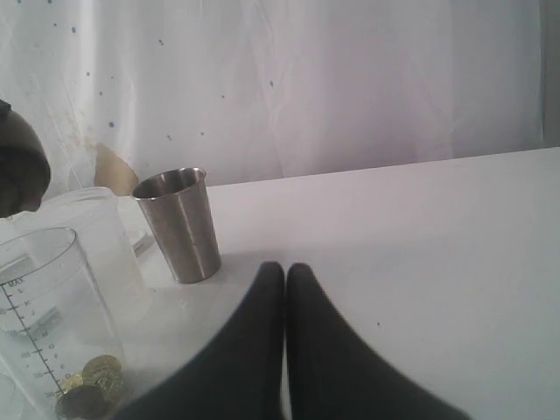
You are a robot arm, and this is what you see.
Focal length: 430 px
Any frosted plastic cup in view? Yes or no?
Answer: Yes.
Where in the image do you see the measuring cup, and how far from the camera (in inches)?
Answer: (38, 307), 11.9 inches
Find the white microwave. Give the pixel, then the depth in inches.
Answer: White microwave not visible.
